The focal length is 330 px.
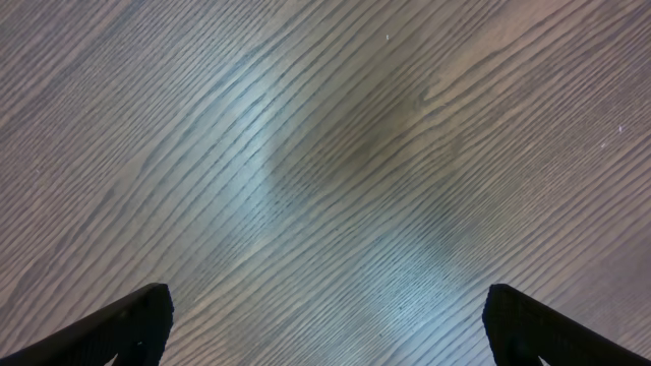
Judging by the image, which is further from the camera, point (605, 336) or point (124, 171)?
point (605, 336)

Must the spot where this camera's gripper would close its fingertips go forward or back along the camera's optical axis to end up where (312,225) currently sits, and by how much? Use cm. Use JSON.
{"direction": "forward", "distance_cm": 19.5}

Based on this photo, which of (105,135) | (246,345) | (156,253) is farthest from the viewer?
(246,345)

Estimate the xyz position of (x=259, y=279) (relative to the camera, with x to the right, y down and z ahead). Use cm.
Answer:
(-5.7, 8.8, 29.7)

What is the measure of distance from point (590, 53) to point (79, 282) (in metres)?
0.480

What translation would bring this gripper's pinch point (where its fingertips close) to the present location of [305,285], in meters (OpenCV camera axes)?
(-0.015, 0.059, 0.206)

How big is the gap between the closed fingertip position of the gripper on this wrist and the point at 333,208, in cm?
19.3

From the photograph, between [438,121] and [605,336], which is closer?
[438,121]

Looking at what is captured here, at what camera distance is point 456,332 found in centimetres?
31.9

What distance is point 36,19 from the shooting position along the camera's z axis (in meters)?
0.246

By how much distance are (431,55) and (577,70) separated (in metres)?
0.126

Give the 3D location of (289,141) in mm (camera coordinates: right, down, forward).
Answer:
(-28, -33, 274)

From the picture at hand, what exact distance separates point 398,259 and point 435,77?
0.529 feet

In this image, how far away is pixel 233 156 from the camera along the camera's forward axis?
274 millimetres

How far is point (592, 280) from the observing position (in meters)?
0.315

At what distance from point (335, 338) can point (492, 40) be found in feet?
0.973

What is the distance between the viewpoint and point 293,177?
0.280 meters

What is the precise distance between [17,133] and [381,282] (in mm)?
329

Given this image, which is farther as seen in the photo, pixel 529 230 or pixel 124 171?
pixel 529 230

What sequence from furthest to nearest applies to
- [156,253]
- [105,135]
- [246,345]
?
[246,345]
[156,253]
[105,135]

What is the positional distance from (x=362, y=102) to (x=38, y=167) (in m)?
0.271

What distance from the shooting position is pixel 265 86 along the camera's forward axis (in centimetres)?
26.4

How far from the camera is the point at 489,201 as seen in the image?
0.294m

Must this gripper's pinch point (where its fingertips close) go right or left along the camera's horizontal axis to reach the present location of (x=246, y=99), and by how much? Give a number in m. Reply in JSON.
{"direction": "left", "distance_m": 0.061}

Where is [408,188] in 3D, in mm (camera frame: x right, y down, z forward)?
(75, 6, 288)

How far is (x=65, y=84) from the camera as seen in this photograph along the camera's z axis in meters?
0.256

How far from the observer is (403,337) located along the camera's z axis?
0.317 metres
